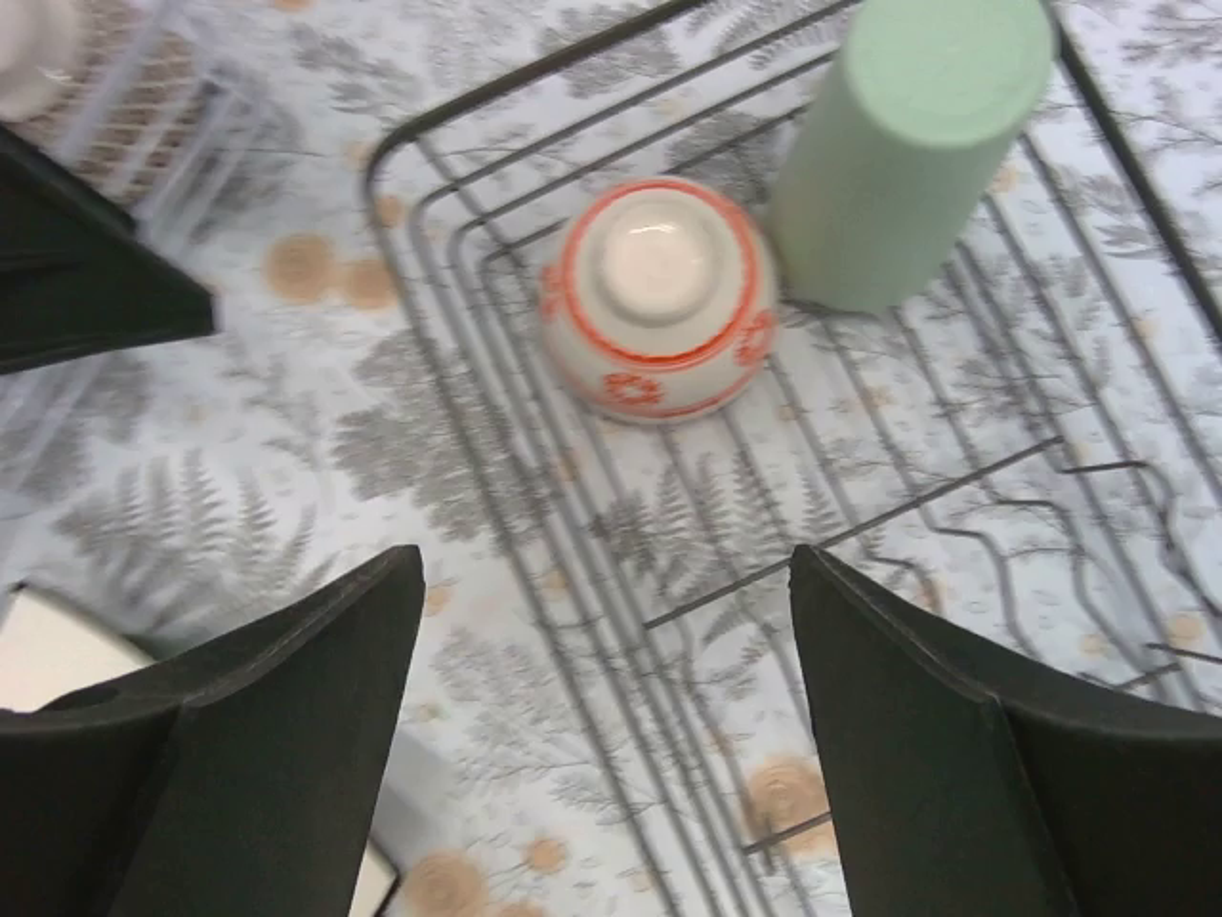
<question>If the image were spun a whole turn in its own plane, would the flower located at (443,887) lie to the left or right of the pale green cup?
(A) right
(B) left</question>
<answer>B</answer>
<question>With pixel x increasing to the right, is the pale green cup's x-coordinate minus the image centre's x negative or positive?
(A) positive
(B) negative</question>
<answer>A</answer>
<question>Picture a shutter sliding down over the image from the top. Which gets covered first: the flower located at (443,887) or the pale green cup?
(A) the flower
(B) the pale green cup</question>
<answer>B</answer>
